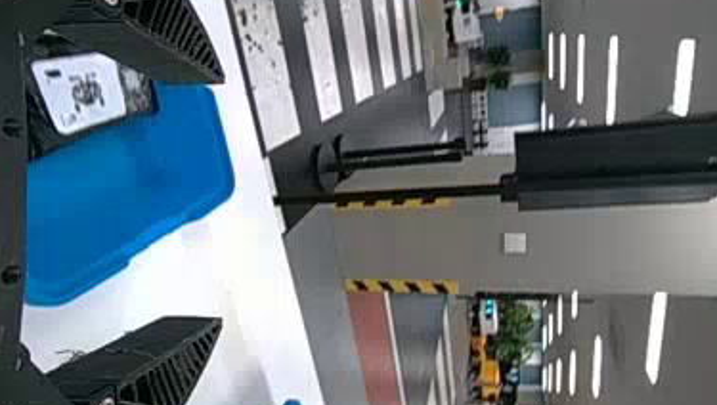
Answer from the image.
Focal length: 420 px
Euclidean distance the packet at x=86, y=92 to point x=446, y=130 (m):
8.69
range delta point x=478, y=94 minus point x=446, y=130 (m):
2.96
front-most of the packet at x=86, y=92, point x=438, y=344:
packet at x=86, y=92
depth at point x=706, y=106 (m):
3.15
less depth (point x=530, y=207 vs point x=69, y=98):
point x=69, y=98
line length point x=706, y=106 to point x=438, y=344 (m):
4.71
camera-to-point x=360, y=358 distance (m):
3.27
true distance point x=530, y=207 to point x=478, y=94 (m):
10.73
